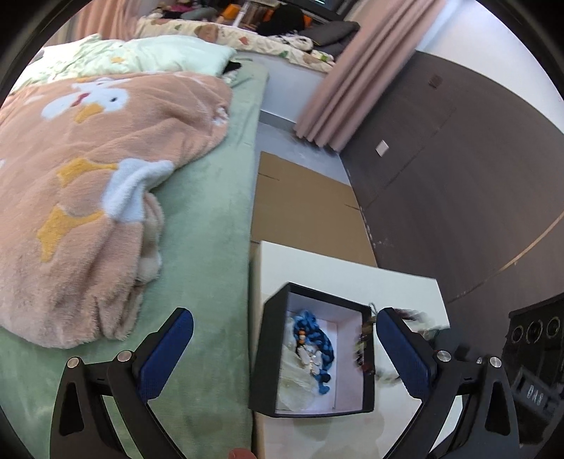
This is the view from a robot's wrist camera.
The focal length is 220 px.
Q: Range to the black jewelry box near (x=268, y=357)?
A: 162 millimeters
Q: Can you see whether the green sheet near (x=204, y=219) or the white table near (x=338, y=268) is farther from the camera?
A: the white table
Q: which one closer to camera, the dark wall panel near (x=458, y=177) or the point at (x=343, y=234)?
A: the dark wall panel near (x=458, y=177)
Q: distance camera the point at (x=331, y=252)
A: 981 millimeters
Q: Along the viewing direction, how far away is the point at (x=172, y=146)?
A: 251 millimeters
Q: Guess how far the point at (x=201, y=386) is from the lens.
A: 156 millimeters
